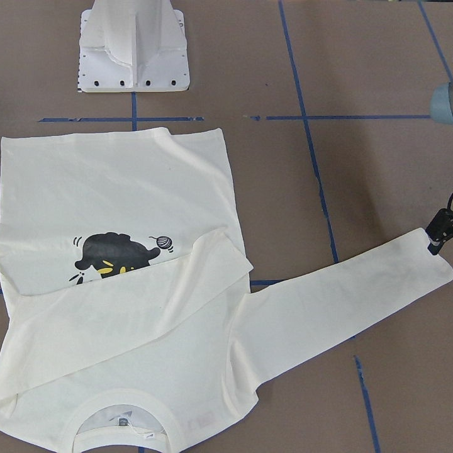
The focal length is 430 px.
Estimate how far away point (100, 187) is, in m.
0.917
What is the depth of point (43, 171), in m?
0.930
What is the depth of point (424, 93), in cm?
107.2
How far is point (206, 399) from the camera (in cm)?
75.3
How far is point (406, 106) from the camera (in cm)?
106.2
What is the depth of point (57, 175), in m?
0.922
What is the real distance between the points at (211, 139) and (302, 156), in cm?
21.0
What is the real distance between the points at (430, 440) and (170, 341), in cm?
47.5
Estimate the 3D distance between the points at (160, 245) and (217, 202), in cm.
16.1
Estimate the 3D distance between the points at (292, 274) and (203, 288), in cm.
18.0
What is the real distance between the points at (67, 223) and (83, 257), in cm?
8.4
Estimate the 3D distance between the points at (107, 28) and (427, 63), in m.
0.819
